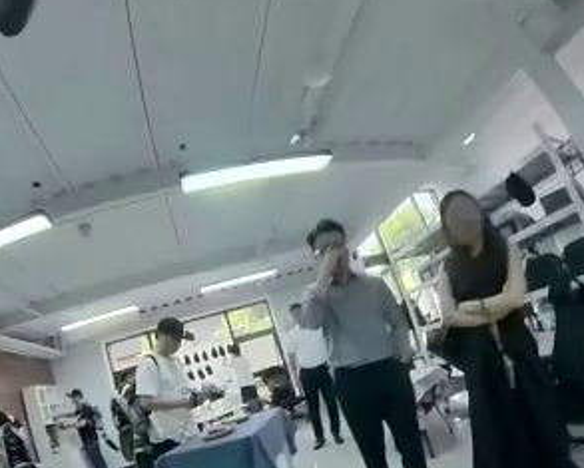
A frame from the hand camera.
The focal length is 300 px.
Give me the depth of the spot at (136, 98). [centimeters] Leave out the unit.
185.6
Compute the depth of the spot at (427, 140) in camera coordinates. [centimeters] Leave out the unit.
326.9
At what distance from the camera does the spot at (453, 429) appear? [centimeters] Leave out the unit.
219.7
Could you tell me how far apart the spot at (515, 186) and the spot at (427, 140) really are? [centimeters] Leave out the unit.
153.7
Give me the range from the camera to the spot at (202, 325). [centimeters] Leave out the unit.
541.0
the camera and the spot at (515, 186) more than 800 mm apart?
Yes.
